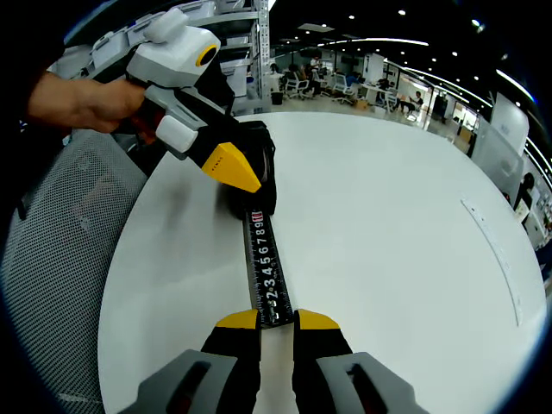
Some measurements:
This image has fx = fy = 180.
1. Distance of the blade at (263, 276) from the lens (inches)? Round it. Reply in plain English.
The depth is 5 inches.
2. For the log: distance between the surface at (378, 150) and the blade at (263, 276) (inches)? Round it. Reply in plain English.
Best guess: 13 inches.
3. Does the surface at (378, 150) appear closer to the camera than the surface at (157, 213) in this picture? (Y/N)
N.
4. Next: the surface at (356, 256) or the surface at (433, 191), which is closer to the camera? Reply in plain English.
The surface at (356, 256) is nearer the lens.
5. Which of the two, the surface at (263, 286) or the surface at (262, 149), is further from the camera? Reply in plain English.
I think the surface at (262, 149).
6. what depth is the surface at (379, 360) at
Report lengths in inches. Round it. Reply in plain English.
It's roughly 4 inches from the lens.
